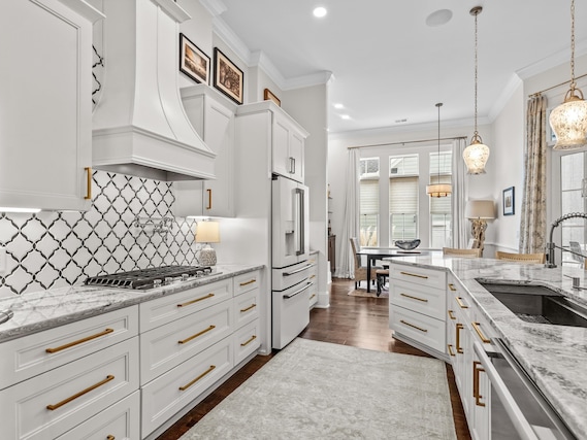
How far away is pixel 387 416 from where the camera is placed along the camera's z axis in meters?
2.08

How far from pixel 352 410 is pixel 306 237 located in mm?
1952

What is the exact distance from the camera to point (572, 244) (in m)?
4.24

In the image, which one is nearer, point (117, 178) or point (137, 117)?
point (137, 117)

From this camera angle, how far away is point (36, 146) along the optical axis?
58.9 inches

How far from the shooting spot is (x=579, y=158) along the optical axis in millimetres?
4160

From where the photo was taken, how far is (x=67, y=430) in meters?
1.39

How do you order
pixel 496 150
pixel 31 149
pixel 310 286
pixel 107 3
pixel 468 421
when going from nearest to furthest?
pixel 31 149 → pixel 468 421 → pixel 107 3 → pixel 310 286 → pixel 496 150

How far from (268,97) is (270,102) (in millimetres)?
1714

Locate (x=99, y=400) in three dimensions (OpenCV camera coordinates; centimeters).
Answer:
(-89, 83, 152)

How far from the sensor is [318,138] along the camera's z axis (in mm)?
4979

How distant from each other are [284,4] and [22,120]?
2852 millimetres

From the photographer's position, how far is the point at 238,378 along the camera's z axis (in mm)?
2613

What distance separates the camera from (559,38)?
3903mm

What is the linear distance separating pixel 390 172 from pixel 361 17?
4.46 meters

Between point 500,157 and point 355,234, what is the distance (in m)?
3.25

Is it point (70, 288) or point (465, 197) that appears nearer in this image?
point (70, 288)

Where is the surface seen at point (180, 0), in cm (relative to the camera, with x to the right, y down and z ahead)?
(-102, -198, 296)

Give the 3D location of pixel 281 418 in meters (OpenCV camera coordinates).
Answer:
(-0.08, 1.25, 2.05)

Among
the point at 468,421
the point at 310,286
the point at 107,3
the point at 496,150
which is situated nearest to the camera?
the point at 468,421

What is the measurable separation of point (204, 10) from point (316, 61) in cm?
173

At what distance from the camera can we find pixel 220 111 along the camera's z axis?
2.97 metres

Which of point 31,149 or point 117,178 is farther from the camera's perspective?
point 117,178
